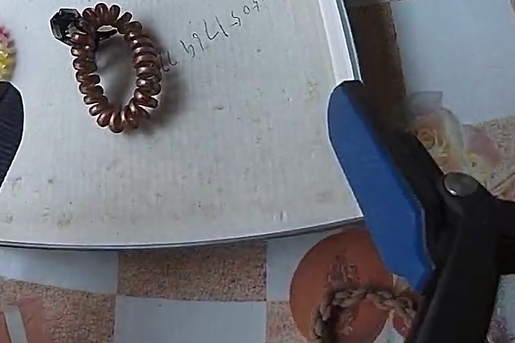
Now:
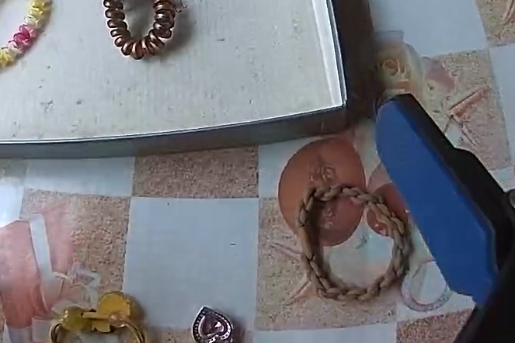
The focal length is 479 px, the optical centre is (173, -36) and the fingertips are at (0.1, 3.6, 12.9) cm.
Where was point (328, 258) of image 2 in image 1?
out of view
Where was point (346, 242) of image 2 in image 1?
out of view
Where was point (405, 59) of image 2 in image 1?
[444, 128]
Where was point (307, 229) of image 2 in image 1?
[324, 340]
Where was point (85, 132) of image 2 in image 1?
[59, 219]
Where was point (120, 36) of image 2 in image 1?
[95, 104]
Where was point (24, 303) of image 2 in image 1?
out of view
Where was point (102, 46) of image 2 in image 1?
[75, 110]
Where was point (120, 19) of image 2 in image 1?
[94, 83]
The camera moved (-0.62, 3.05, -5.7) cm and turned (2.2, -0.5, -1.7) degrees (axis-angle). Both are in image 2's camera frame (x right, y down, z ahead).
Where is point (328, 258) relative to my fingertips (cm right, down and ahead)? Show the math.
Same point in image 1: out of view, so can't triangulate
Depth: about 17.7 cm
Right of the camera: about 6.9 cm
Down from the camera: about 13.2 cm
Offset = (right, down, depth) - fingertips = (6.9, 13.2, 17.7) - (0.1, 3.6, 12.9) = (6.8, 9.6, 4.8) cm
Between the fingers? no
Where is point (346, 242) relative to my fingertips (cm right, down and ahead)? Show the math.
Same point in image 1: out of view, so can't triangulate
Depth: about 17.9 cm
Right of the camera: about 7.8 cm
Down from the camera: about 12.6 cm
Offset = (right, down, depth) - fingertips = (7.8, 12.6, 17.9) - (0.1, 3.6, 12.9) = (7.7, 9.0, 5.0) cm
Between the fingers? no
